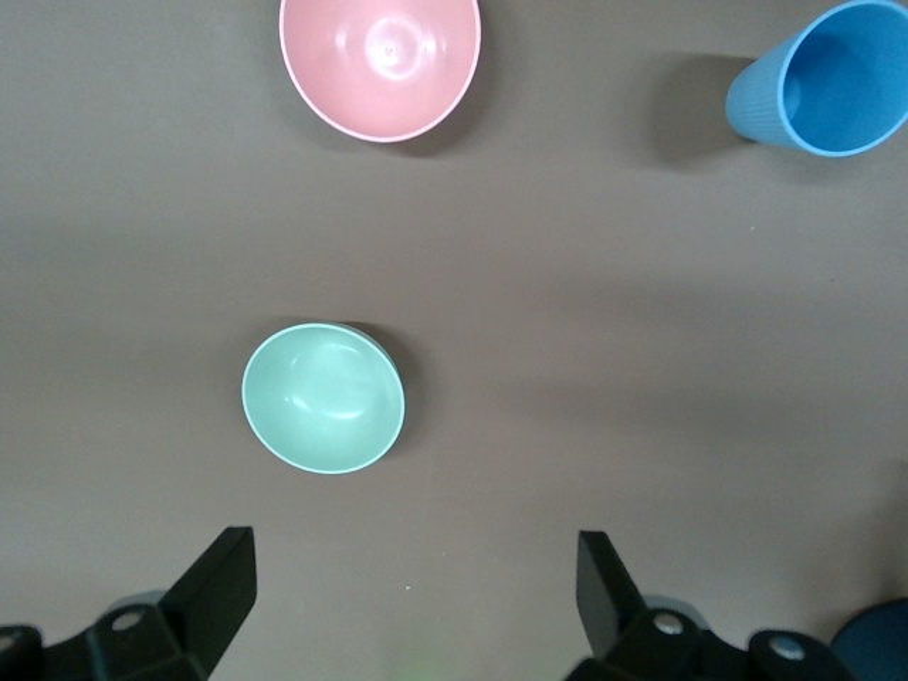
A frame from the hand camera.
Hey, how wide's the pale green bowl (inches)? roughly 5.3 inches
